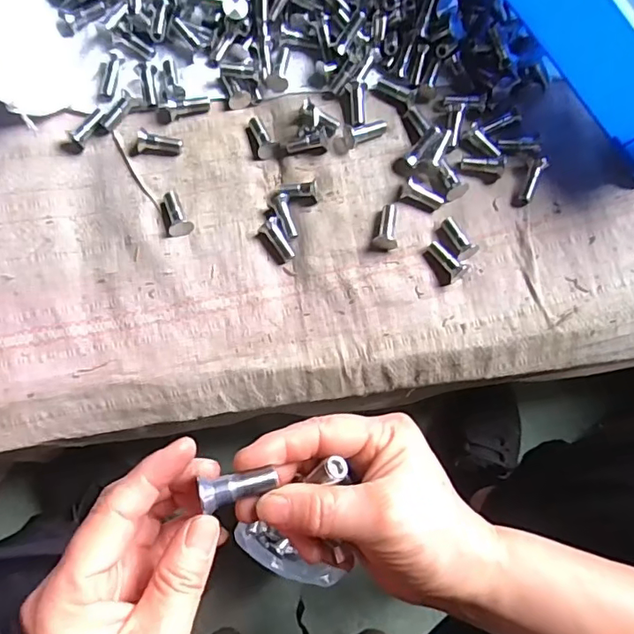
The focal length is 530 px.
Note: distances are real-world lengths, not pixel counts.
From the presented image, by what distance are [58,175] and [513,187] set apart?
1.249 feet

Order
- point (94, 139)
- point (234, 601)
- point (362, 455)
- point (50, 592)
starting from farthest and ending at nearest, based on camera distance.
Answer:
point (234, 601) → point (94, 139) → point (362, 455) → point (50, 592)

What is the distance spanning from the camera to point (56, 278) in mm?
422

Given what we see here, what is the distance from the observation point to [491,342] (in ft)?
1.38

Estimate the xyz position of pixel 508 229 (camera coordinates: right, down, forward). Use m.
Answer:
(0.158, -0.073, 0.439)

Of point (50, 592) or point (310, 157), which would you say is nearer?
point (50, 592)

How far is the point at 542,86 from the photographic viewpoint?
46.3 centimetres

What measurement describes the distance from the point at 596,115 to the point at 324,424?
0.38 metres

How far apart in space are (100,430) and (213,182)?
21.8cm

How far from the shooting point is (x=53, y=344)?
0.41m

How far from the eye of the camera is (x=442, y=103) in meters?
0.46

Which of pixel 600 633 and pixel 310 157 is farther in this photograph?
pixel 310 157

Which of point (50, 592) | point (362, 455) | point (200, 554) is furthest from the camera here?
point (362, 455)

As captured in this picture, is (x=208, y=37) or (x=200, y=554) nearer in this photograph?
(x=200, y=554)

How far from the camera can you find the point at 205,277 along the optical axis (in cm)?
42.2

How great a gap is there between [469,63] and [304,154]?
0.16m

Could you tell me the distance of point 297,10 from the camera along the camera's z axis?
46.8 centimetres

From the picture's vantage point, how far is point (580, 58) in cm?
44.0

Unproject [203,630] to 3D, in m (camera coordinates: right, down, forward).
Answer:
(-0.136, 0.375, 0.636)

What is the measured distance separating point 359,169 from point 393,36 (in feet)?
0.40

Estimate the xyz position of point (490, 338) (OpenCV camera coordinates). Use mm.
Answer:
(137, 17, 419)

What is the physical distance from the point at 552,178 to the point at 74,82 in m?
0.42

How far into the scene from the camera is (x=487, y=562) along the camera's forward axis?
0.23 meters
